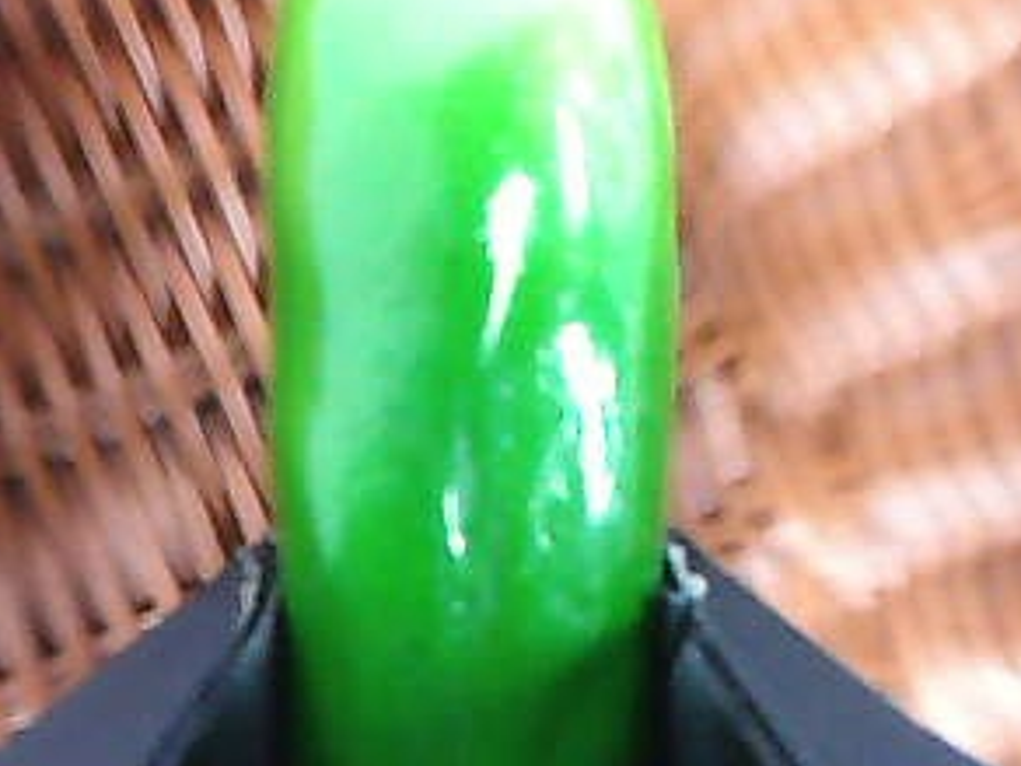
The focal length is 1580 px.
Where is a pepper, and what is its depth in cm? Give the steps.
Pixel: (470, 197)
Edge pixels: (276, 364), (671, 358)
Size in pixels = sqrt((671 - 276)^2 + (364 - 358)^2) = 395 px
Physical size: about 2.7 cm
Depth = focal length * physical size / size in pixels = 1580 * 2.7 / 395 = 10.8 cm
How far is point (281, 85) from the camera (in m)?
0.110
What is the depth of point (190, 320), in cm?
17.8
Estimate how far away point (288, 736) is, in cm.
11.3
